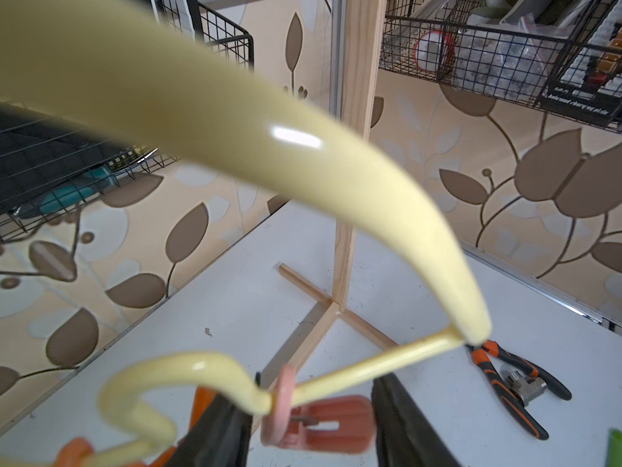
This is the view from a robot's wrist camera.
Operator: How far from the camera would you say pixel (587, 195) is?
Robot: Roughly 18.3 inches.
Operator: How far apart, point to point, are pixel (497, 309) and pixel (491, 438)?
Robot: Best guess: 7.9 inches.
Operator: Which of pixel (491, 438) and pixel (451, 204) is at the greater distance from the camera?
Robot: Pixel (451, 204) lies farther out.
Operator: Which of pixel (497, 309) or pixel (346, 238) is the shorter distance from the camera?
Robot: Looks like pixel (346, 238).
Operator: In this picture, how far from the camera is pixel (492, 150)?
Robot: Roughly 20.6 inches.
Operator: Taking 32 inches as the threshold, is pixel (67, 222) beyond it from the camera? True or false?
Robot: False
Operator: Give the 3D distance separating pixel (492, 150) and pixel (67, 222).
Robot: Straight line: 27.4 inches.
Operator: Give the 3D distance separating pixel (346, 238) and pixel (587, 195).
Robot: Best guess: 17.6 inches.
